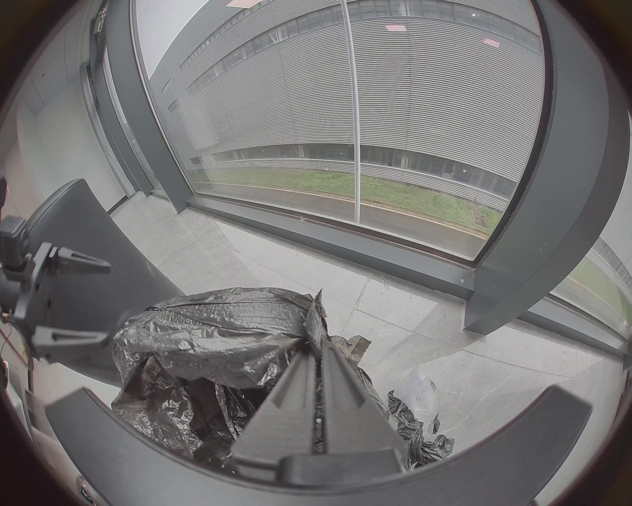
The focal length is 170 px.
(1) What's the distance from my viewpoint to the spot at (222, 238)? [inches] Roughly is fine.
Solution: around 25 inches
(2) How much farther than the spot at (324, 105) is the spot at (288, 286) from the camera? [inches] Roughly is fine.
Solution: around 6 inches
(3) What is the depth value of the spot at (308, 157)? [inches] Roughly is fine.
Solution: around 16 inches
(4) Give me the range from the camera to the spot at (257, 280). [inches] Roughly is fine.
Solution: around 18 inches
